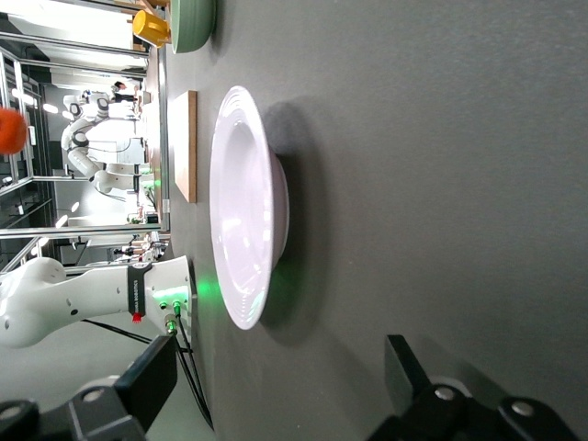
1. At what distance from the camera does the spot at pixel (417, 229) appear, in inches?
6.4in
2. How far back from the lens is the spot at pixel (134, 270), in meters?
0.841m
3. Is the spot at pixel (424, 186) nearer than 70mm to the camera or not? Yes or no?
no
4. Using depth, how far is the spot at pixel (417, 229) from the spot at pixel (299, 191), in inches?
5.0in
